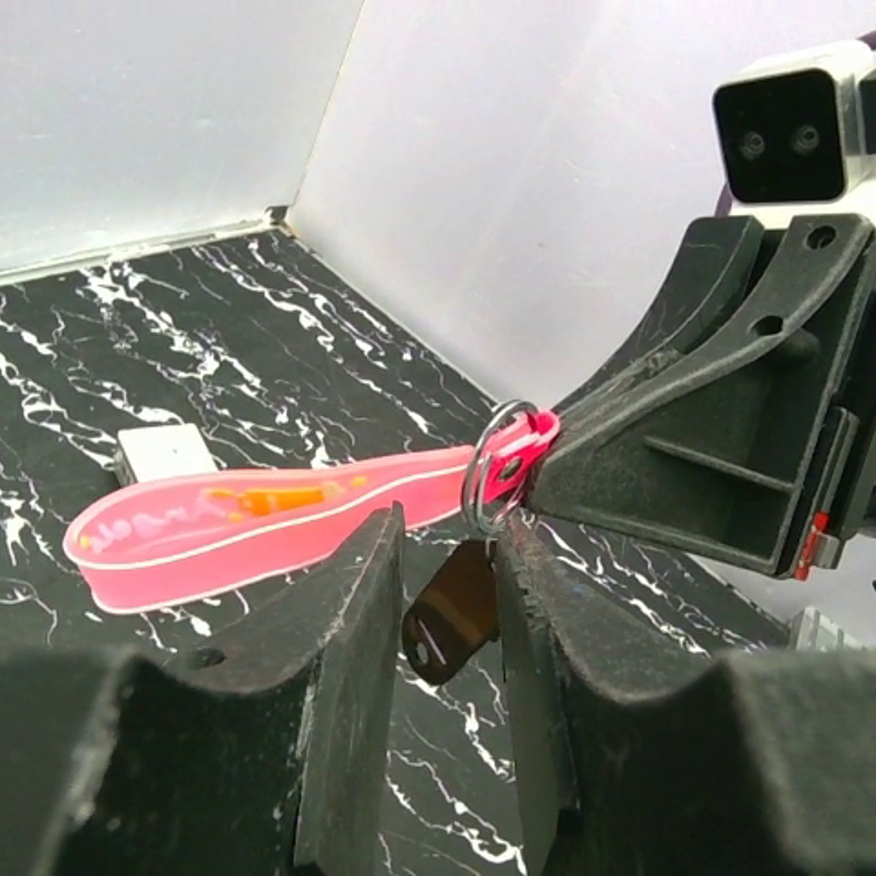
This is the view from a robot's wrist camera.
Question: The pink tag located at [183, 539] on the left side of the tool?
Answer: yes

